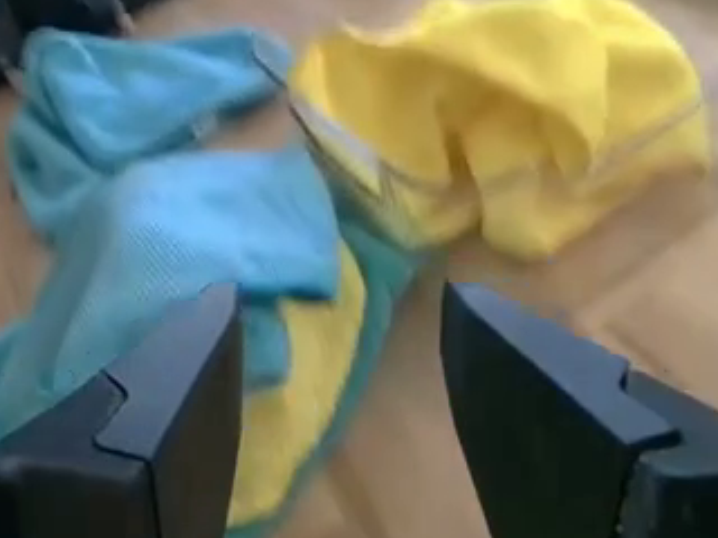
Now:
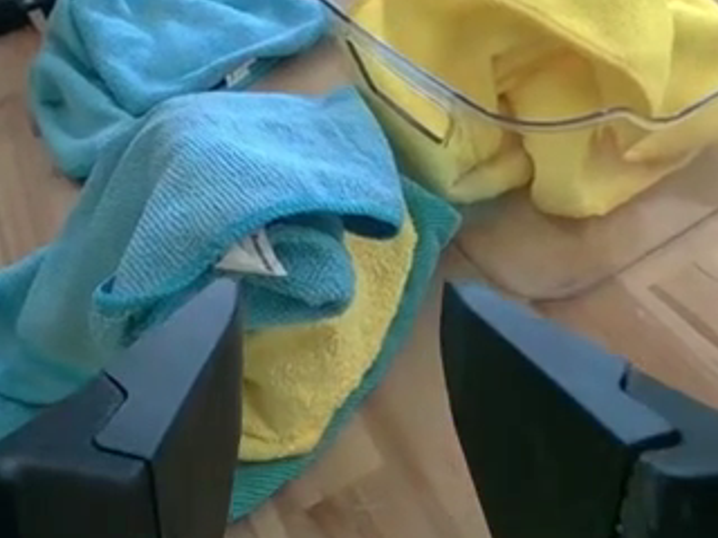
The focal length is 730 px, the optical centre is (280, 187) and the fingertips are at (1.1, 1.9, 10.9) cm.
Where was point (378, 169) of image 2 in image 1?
[315, 235]
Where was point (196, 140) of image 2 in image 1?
[136, 220]
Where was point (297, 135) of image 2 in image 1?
[237, 205]
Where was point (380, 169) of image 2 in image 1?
[318, 234]
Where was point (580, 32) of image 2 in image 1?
[511, 77]
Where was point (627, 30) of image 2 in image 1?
[558, 70]
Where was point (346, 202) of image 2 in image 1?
[276, 278]
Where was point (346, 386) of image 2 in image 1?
[304, 447]
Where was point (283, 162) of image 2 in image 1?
[217, 239]
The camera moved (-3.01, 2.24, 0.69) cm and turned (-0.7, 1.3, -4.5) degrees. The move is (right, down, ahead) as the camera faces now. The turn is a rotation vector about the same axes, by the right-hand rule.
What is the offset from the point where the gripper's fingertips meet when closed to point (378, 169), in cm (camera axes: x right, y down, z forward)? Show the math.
Match in image 1: (315, 235)
Lens distortion: small
With the camera's turn undone = (315, 235) rotated by (0.7, -1.3, 4.5) degrees = (295, 228)
Parallax in x = 295 - 378 = -83 px
Pixels from centre = 295 - 280 = 15 px
Depth = (focal length * move right - pixels from centre * move ahead) / parallax = (730 * (-3.01) - 15 * 0.69) / (-83) = (-2197.3 - 10.35) / (-83) = -2207.65 / (-83) = 26.6 cm
Right of the camera = (x - centre x) * depth / focal length = (378 - 280) * 26.6 / 730 = 3.6 cm
Down from the camera = (y - centre y) * depth / focal length = (169 - 187) * 26.6 / 730 = -0.7 cm
From the fingertips = (right, down, depth) - fingertips = (3.6, -0.7, 26.6) - (1.1, 1.9, 10.9) = (2.5, -2.6, 15.7) cm
Is that point where the fingertips would close? no
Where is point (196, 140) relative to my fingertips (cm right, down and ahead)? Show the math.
Match in image 1: (136, 220)
Lens distortion: small
With the camera's turn undone = (136, 220) rotated by (0.7, -1.3, 4.5) degrees = (117, 199)
Parallax in x = 117 - 196 = -79 px
Pixels from centre = 117 - 280 = -163 px
Depth = (focal length * move right - pixels from centre * move ahead) / parallax = (730 * (-3.01) - (-163) * 0.69) / (-79) = (-2197.3 - (-112.47)) / (-79) = -2084.83 / (-79) = 26.4 cm
Right of the camera = (x - centre x) * depth / focal length = (196 - 280) * 26.4 / 730 = -3.0 cm
Down from the camera = (y - centre y) * depth / focal length = (140 - 187) * 26.4 / 730 = -1.7 cm
From the fingertips = (right, down, depth) - fingertips = (-3.0, -1.7, 26.4) - (1.1, 1.9, 10.9) = (-4.1, -3.6, 15.5) cm
Is that point where the fingertips would close? no
